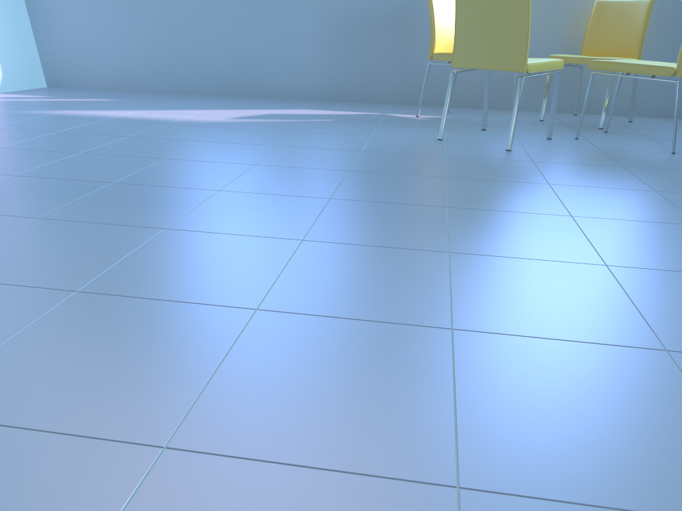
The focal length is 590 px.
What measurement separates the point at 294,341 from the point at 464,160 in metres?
1.63

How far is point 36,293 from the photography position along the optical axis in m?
1.11

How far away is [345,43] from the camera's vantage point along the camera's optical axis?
159 inches

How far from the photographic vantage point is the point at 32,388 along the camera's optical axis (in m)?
0.83

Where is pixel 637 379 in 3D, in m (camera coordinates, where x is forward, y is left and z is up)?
(0.90, -0.45, -0.19)

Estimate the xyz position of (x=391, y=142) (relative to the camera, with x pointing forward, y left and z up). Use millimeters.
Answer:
(2722, -235, 520)

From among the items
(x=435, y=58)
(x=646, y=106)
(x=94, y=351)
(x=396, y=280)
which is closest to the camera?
(x=94, y=351)

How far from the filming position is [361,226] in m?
1.55

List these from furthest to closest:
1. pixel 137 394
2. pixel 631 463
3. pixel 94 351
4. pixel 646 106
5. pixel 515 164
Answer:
1. pixel 646 106
2. pixel 515 164
3. pixel 94 351
4. pixel 137 394
5. pixel 631 463

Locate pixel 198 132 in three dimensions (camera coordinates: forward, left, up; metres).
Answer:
(2.83, 0.68, 0.59)

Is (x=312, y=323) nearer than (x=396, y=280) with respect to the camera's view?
Yes

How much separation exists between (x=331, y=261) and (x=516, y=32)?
1.70 m

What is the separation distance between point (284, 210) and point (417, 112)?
2.11 meters

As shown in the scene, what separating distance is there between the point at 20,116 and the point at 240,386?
9.44ft

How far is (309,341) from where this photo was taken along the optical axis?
973mm

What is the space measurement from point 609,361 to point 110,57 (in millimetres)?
4296

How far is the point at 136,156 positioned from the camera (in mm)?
2268

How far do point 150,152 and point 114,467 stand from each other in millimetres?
1854

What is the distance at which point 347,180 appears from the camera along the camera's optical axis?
6.61 ft

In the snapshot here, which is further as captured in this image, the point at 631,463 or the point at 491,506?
the point at 631,463

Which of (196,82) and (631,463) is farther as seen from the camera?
(196,82)

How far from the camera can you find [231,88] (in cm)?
426

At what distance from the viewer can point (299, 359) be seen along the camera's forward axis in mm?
921
